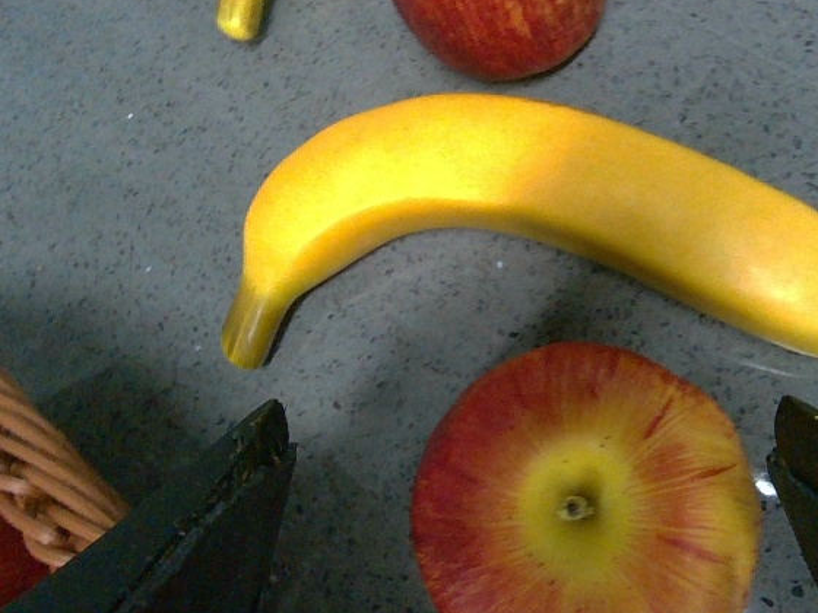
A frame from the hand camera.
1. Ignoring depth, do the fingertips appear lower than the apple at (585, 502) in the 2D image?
No
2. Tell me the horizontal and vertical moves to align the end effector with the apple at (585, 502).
Right by 12 millimeters, down by 16 millimeters
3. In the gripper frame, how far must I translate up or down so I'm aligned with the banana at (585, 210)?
Up by 11 millimeters
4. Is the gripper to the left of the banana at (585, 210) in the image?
Yes
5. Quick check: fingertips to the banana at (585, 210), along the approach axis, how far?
Roughly 62 millimeters
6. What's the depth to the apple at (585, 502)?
Roughly 104 millimeters
